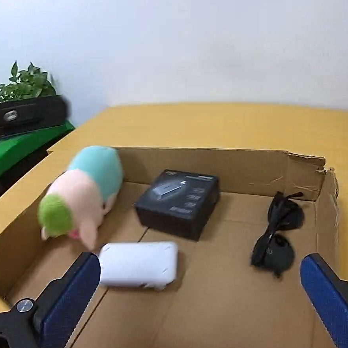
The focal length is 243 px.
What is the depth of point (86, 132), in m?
0.893
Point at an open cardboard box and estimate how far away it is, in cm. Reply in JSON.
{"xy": [223, 163], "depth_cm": 44.6}
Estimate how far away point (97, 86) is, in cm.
102.2
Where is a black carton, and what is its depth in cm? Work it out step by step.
Location: (178, 203)
Opposite edges: (144, 191), (212, 211)
Size in the image = √((212 - 144)² + (211 - 191)²) = 71 px
Actual size ≈ 12.4 cm
Depth = focal length · actual size / size in the image = 243 · 12.4 / 71 = 42.4 cm
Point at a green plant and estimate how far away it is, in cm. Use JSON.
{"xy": [23, 85], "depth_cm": 93.7}
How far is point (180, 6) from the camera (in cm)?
70.3
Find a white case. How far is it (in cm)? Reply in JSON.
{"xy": [138, 265], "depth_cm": 31.9}
